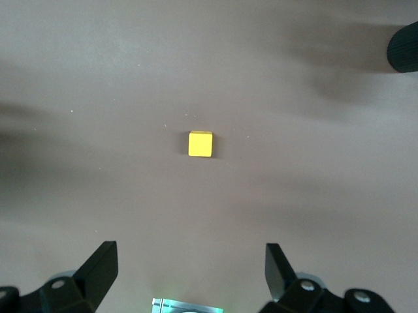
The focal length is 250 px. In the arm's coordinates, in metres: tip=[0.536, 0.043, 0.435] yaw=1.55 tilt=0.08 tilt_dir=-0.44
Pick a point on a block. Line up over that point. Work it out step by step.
Block: pixel (201, 143)
Spot straight below the gripper: (209, 151)
Offset right in the image ≈ -0.018 m
Offset up in the image ≈ 0.017 m
Image right, in the arm's axes = (cos(yaw), sin(yaw)) = (cos(1.55), sin(1.55)) = (0.021, 1.000)
Image up, in the arm's axes = (-sin(yaw), cos(yaw)) = (-1.000, 0.021)
Move = offset right × image right + offset up × image up = -0.018 × (0.021, 1.000) + 0.017 × (-1.000, 0.021) = (-0.017, -0.018) m
New position = tip + move = (0.536, 0.043) + (-0.017, -0.018) = (0.519, 0.025) m
Length of the move = √((-0.017)² + (-0.018)²) = 0.025 m
Already lined up (within 0.02 m)? 0.025 ≥ 0.02, so no
